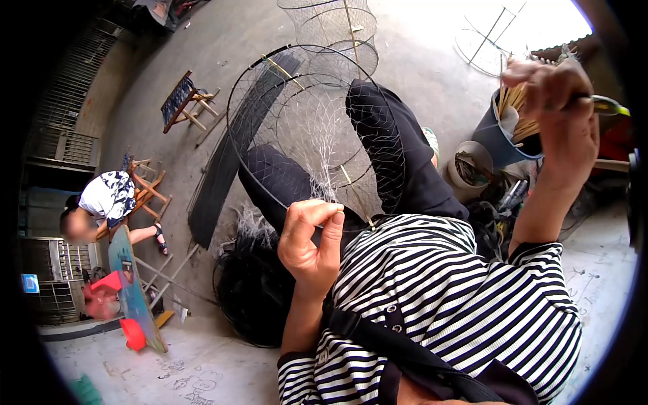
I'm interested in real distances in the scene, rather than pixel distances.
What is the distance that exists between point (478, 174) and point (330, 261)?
702mm

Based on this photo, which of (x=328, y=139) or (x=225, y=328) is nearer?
(x=328, y=139)

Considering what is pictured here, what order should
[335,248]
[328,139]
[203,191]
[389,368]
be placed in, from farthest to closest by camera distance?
[203,191] > [328,139] > [335,248] > [389,368]

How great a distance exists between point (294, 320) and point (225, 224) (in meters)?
0.823

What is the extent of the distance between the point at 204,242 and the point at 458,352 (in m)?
1.179

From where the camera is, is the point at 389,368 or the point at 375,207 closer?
the point at 389,368

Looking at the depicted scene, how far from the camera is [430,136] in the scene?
27.24 inches

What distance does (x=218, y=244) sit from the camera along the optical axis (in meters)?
0.948

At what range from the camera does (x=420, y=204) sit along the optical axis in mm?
381

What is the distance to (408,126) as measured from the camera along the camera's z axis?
0.388m

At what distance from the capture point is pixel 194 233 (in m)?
1.015

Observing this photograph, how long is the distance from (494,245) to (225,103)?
148.4cm

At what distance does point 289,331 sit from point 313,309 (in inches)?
3.30

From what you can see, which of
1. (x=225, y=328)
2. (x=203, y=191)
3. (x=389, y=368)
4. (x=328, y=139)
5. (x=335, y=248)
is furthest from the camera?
(x=203, y=191)

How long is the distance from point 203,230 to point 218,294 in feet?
1.354

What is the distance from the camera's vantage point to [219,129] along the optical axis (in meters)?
1.020

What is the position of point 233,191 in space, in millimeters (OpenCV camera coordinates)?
(-461, -52, 963)

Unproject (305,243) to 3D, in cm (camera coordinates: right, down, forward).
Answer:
(-2.1, 4.2, 20.9)

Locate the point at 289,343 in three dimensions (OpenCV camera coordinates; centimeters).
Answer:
(-6.2, 24.1, 29.2)

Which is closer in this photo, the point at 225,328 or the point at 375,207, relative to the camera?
the point at 375,207

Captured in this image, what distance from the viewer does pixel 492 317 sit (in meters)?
0.135

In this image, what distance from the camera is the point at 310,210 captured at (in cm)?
21.1

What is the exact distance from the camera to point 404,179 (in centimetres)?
38.7
